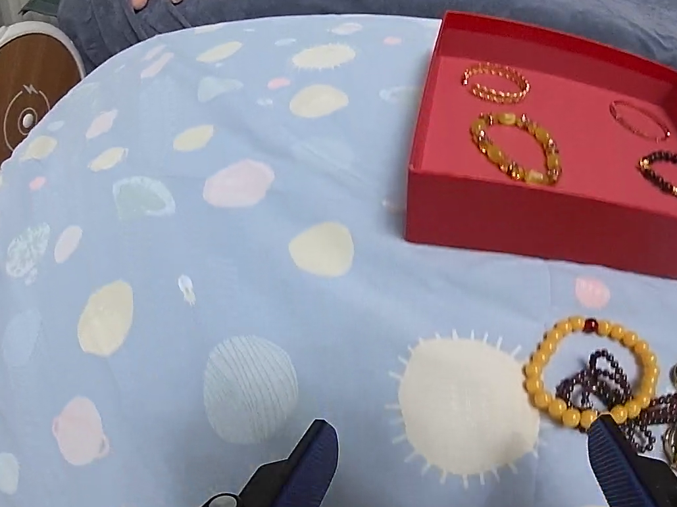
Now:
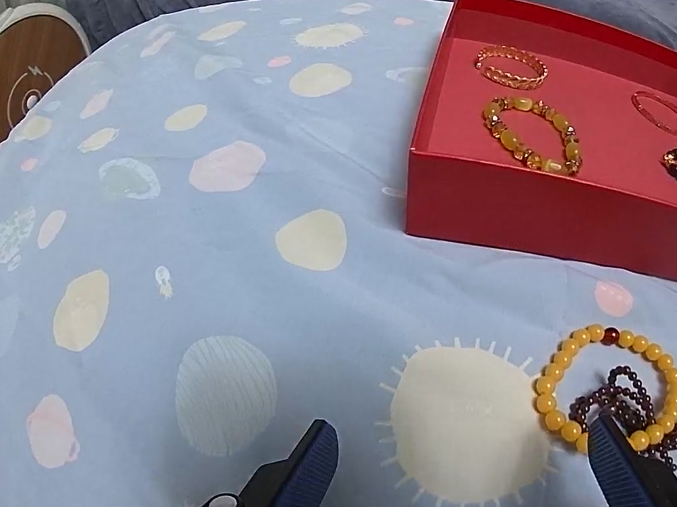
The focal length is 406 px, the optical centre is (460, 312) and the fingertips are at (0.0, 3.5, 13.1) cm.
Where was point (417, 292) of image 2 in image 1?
[418, 293]
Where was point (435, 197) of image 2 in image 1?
[431, 209]
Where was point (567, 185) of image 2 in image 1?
[548, 194]
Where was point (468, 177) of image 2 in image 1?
[460, 190]
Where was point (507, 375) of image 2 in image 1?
[500, 362]
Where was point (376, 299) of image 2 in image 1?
[382, 299]
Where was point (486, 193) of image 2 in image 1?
[476, 203]
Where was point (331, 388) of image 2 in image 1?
[346, 378]
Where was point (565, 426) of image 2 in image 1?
[552, 403]
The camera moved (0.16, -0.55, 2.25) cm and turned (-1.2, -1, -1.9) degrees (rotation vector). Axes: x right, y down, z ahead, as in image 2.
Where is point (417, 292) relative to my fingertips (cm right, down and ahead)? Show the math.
Same point in image 1: (418, 293)
Lens distortion: small
Corrected for the turn = (418, 293) rotated by (1.2, 1, 1.9) degrees = (426, 283)
Disparity in x = 426 − 417 = 9 px, too small to triangulate
Depth by eye ≈ 16.6 cm
Right of the camera = (x − centre x) × depth / focal length = (417 − 460) × 16.6 / 406 = -1.8 cm
Down from the camera = (y − centre y) × depth / focal length = (292 − 312) × 16.6 / 406 = -0.8 cm
Offset = (right, down, depth) − fingertips = (-1.8, -0.8, 16.6) − (0.0, 3.5, 13.1) = (-1.8, -4.3, 3.5) cm
If I closed now, would that point be between the fingertips? no
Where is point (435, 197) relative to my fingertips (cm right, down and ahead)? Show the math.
Same point in image 1: (431, 209)
Lens distortion: small
Corrected for the turn = (431, 209) rotated by (1.2, 1, 1.9) degrees = (442, 199)
Disparity in x = 442 − 435 = 7 px, too small to triangulate
Depth by eye ≈ 15.7 cm
Right of the camera ≈ -1.0 cm
Down from the camera ≈ -4.6 cm
Offset = (right, down, depth) − fingertips = (-1.0, -4.6, 15.7) − (0.0, 3.5, 13.1) = (-1.0, -8.1, 2.6) cm
If I closed now, would that point be between the fingertips? no
